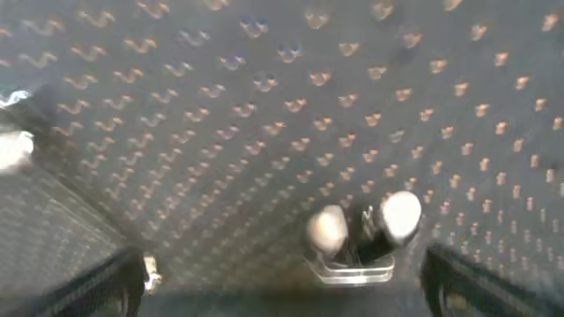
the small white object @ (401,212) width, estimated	0.7 in
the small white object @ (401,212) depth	4.9 in
